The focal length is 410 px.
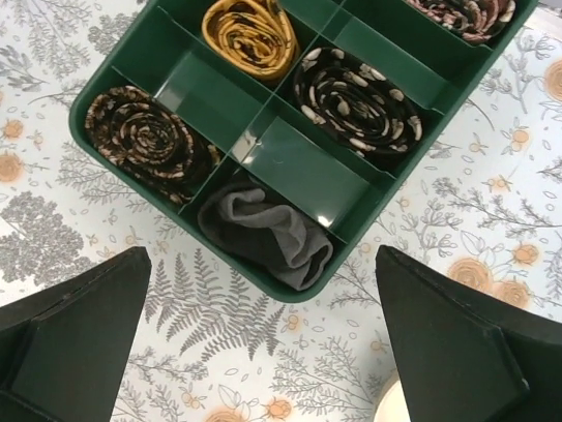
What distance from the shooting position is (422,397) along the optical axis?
0.358 ft

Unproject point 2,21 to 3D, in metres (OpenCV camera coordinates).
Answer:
(-0.283, -0.193, 0.395)

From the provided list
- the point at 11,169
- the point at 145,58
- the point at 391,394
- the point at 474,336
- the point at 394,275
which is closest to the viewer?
the point at 474,336

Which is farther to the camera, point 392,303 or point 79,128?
point 79,128

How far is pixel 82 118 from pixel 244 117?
0.464 ft

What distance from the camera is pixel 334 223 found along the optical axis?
378 mm

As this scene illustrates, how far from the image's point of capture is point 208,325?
381 millimetres

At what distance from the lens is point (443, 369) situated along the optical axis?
0.096 metres

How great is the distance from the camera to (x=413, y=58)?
37.6 centimetres

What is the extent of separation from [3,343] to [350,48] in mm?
376

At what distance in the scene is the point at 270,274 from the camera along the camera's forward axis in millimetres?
304

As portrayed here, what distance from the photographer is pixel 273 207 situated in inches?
12.20

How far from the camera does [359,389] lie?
1.232 ft

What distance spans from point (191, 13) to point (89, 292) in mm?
316

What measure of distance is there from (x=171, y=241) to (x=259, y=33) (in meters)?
0.204

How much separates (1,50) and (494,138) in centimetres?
48.8

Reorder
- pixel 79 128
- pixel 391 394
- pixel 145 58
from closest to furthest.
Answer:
pixel 79 128 < pixel 145 58 < pixel 391 394

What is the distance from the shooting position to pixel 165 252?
1.260 ft

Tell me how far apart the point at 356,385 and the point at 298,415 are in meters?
0.060

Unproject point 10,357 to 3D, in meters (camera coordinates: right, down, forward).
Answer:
(-0.047, 0.025, 0.068)

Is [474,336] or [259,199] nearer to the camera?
[474,336]

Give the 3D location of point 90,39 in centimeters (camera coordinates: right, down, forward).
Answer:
(-19.0, -17.0, 39.1)

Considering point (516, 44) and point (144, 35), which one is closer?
point (144, 35)
